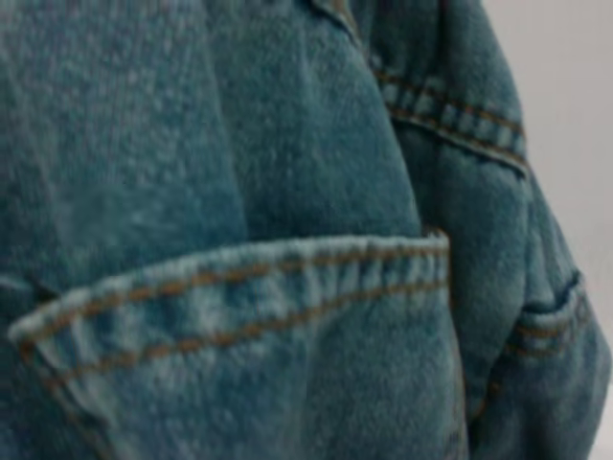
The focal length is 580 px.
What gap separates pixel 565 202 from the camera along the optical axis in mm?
331

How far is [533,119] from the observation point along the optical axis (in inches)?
12.66

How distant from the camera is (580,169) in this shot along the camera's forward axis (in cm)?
32.3

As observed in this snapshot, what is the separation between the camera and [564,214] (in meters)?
0.332

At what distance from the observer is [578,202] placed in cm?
32.9

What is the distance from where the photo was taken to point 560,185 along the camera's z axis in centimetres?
32.8

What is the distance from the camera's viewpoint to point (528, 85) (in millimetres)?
318
